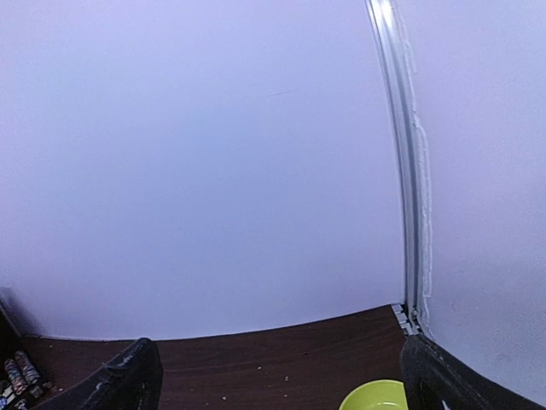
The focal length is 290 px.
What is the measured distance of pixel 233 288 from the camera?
0.536 metres

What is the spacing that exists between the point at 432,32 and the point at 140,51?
1.410 feet

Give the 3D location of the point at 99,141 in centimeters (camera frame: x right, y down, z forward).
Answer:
(-32.3, -11.1, 45.2)

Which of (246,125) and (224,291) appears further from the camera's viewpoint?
(224,291)

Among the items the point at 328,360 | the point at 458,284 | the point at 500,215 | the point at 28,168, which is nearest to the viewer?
the point at 500,215

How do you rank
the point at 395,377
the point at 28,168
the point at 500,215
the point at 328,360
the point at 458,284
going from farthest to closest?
the point at 28,168 > the point at 328,360 > the point at 395,377 > the point at 458,284 > the point at 500,215

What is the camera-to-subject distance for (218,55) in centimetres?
40.2

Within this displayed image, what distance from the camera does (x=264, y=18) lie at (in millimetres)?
380

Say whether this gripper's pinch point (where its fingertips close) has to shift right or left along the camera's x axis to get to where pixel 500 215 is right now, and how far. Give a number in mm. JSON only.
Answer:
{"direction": "right", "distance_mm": 218}

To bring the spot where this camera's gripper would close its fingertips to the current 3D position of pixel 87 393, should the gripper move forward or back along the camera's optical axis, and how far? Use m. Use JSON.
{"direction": "back", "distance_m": 0.039}

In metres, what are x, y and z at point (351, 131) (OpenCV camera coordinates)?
(0.115, -0.111, 0.434)

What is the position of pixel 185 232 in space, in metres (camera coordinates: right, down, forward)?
(-0.165, 0.054, 0.503)

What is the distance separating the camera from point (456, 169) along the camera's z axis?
0.989ft

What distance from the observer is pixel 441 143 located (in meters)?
0.327

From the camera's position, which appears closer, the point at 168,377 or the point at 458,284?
the point at 458,284

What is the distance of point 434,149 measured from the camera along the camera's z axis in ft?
1.146

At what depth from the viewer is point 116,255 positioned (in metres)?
0.527

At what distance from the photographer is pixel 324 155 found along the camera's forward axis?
17.67 inches

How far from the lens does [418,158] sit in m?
0.401

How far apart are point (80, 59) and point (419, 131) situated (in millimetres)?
586

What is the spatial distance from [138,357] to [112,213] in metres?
0.499

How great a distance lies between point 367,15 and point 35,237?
827 mm

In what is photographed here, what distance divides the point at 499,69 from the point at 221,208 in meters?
0.436

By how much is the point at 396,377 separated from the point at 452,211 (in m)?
0.269

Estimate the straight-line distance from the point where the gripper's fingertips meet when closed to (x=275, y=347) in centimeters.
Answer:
46.9

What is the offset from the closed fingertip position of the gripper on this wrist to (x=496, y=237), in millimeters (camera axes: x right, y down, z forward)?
(226, -18, 149)

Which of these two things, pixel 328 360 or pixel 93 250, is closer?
pixel 328 360
